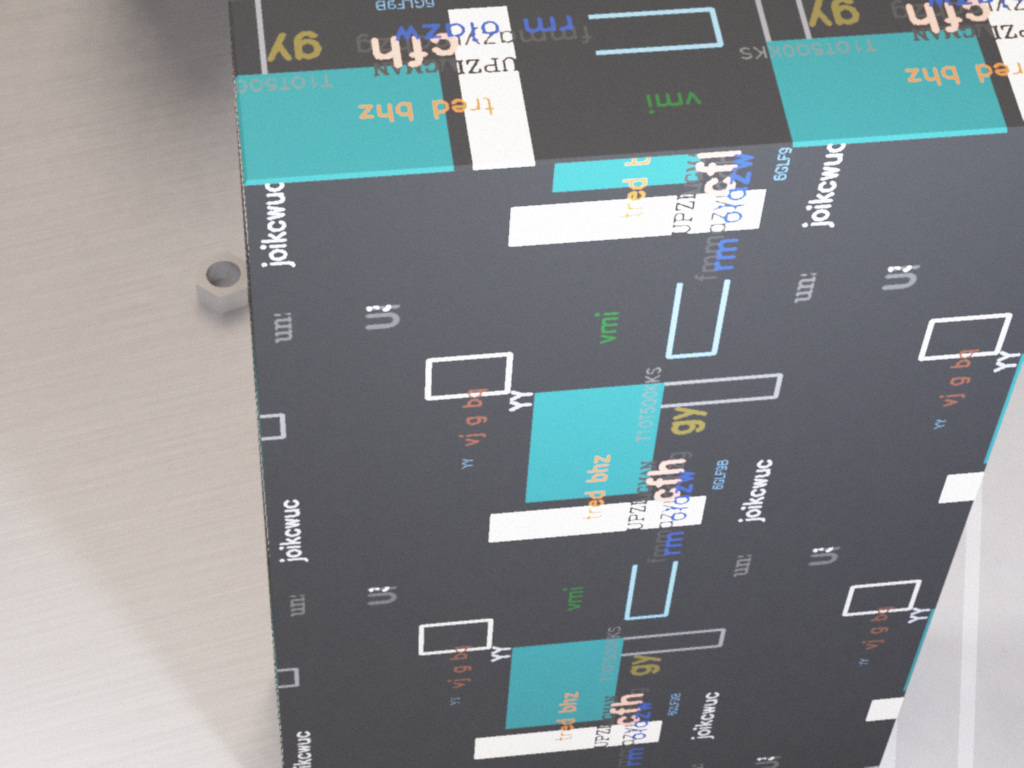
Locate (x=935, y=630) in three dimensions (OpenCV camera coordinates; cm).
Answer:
(14.6, 8.5, 83.8)

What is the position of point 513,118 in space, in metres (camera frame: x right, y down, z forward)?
(0.000, -0.060, 0.545)

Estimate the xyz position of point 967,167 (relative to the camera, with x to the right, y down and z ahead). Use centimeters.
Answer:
(10.5, -5.0, 55.8)

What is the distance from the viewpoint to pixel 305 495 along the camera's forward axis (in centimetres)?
63.1

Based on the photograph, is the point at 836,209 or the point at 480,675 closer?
the point at 836,209

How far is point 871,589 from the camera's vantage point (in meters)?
0.709

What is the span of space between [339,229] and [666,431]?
0.123m

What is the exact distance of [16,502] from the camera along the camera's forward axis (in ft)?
2.796

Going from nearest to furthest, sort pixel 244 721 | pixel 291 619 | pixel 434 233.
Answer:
pixel 434 233 < pixel 291 619 < pixel 244 721

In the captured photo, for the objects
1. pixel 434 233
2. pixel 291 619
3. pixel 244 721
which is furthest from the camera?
pixel 244 721

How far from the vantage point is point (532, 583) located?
682 mm

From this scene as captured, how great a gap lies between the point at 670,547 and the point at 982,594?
212 mm

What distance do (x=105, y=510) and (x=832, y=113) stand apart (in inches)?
15.18

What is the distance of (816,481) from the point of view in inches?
25.91

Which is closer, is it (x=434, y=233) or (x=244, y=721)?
(x=434, y=233)

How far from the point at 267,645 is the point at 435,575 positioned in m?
0.167

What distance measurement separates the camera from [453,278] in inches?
22.31

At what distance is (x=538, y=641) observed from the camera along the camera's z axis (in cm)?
70.8

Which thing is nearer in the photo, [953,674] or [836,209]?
[836,209]

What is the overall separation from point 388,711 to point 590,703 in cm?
6.3

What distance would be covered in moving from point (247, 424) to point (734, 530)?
0.848ft

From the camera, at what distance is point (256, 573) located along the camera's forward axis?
83.9cm

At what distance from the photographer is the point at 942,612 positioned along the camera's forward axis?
0.843 meters
